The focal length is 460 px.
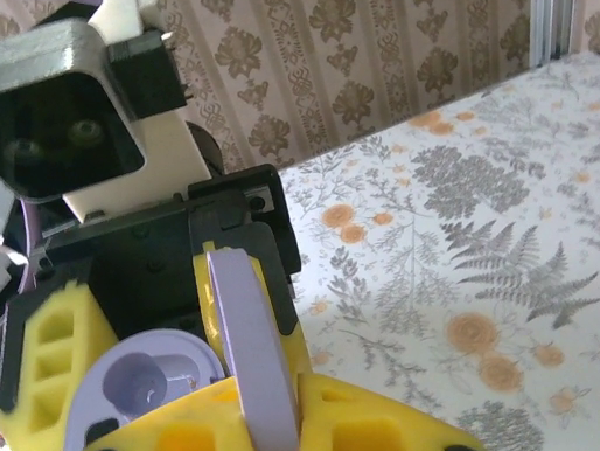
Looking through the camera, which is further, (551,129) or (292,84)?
(292,84)

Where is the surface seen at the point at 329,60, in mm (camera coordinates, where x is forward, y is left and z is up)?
(676, -43, 245)

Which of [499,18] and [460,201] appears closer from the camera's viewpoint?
[460,201]

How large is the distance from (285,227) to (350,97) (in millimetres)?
591

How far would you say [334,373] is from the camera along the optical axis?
0.396m

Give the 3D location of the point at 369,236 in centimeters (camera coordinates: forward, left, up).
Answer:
(51.1, -7.6, -1.2)

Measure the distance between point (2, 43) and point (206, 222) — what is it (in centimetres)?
7.3

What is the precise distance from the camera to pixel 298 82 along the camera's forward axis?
0.683m

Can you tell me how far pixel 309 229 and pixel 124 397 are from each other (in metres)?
0.443

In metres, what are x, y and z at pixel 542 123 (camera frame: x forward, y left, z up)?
(0.576, -0.299, 0.127)

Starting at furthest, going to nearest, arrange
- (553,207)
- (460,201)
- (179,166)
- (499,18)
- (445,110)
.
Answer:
(499,18) > (445,110) > (460,201) > (553,207) > (179,166)

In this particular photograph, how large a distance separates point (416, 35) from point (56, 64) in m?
0.673

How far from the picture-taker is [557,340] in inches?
14.35

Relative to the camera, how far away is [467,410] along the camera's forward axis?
343 millimetres

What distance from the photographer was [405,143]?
62.9cm

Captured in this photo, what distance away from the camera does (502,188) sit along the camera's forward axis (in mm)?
510

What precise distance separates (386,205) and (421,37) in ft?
1.016

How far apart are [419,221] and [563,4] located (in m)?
0.449

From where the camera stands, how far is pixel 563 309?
15.11 inches

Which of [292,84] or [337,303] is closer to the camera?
[337,303]

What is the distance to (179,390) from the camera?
0.373ft

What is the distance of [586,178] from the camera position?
0.487 metres

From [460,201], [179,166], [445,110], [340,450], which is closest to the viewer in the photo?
[340,450]
